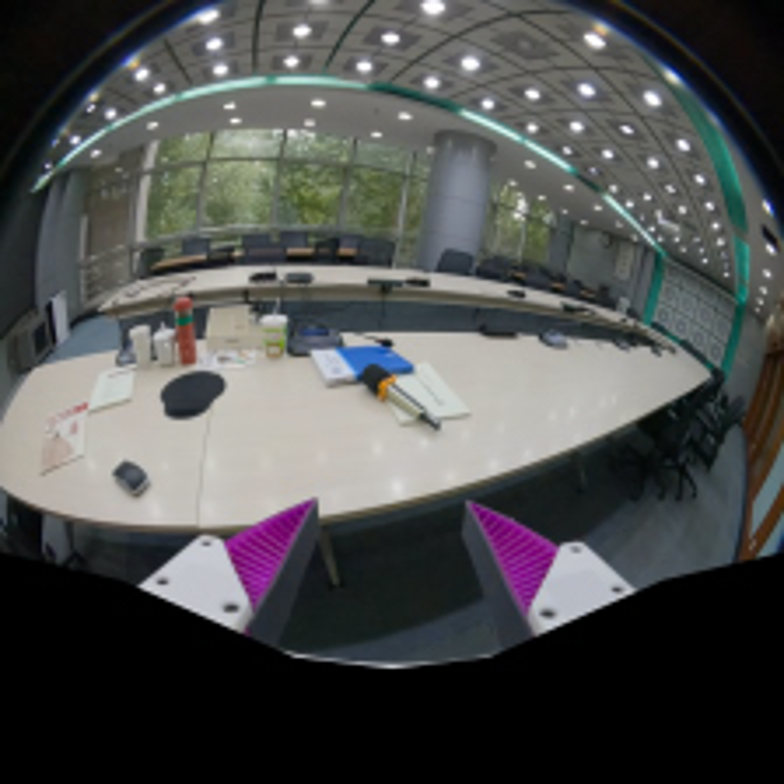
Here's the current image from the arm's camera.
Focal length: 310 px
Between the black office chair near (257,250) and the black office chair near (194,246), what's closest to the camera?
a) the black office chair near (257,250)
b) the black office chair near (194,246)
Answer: a)
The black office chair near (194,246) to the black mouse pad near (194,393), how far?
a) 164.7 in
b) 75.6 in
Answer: a)
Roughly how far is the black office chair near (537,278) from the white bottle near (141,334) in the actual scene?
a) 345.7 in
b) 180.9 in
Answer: b)
